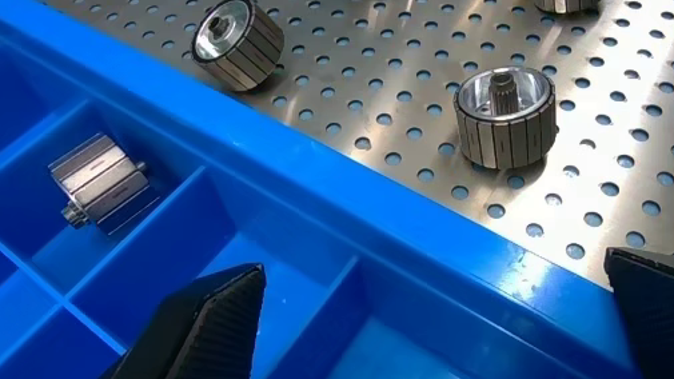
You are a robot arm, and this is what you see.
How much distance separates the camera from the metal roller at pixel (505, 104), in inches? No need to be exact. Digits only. 8
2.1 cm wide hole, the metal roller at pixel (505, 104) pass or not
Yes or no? no
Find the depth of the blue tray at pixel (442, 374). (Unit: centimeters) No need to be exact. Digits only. 16
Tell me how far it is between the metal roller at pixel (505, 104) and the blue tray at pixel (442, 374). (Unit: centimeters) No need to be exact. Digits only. 10
